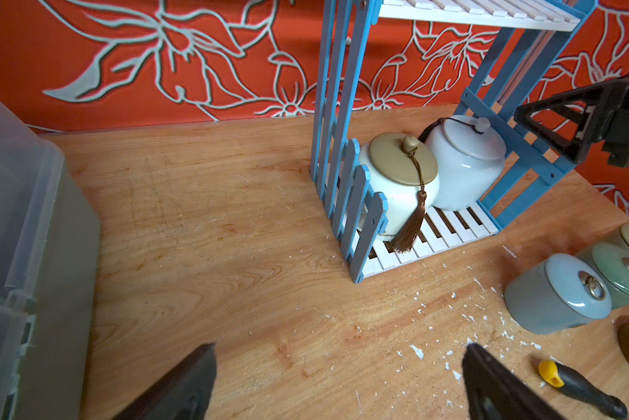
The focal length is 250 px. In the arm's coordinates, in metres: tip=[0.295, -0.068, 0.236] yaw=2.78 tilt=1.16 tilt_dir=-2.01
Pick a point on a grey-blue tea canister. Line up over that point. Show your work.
Grey-blue tea canister: pixel (557, 297)
Going straight down, the gripper lands at: (302, 402)
Offset right in the image ~ 0.298 m
Offset up in the image ~ 0.094 m
Image right, in the arm's axes = (cos(yaw), sin(yaw)) = (cos(2.78), sin(2.78)) = (-0.935, 0.354)
Image up, in the arm's axes = (-sin(yaw), cos(yaw)) = (-0.354, -0.935)
Move = offset right * image right + offset up * image up = 0.298 * (-0.935, 0.354) + 0.094 * (-0.354, -0.935) = (-0.312, 0.018) m
Target = tip + move = (0.295, -0.068) + (-0.312, 0.018) = (-0.017, -0.050) m
Length of the move = sqrt((-0.312)**2 + 0.018**2) = 0.313 m
Lined up before moving (within 0.02 m)? 0.313 >= 0.02, so no
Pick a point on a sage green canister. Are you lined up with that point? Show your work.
Sage green canister: pixel (623, 271)
Going straight down, the gripper lands at: (302, 402)
Offset right in the image ~ 0.409 m
Offset up in the image ~ 0.129 m
Image right, in the arm's axes = (cos(yaw), sin(yaw)) = (cos(2.78), sin(2.78)) = (-0.935, 0.354)
Image up, in the arm's axes = (-sin(yaw), cos(yaw)) = (-0.354, -0.935)
Move = offset right * image right + offset up * image up = 0.409 * (-0.935, 0.354) + 0.129 * (-0.354, -0.935) = (-0.428, 0.024) m
Target = tip + move = (0.295, -0.068) + (-0.428, 0.024) = (-0.133, -0.044) m
Length of the move = sqrt((-0.428)**2 + 0.024**2) = 0.429 m
Lined up (within 0.02 m)? 0.429 >= 0.02, so no
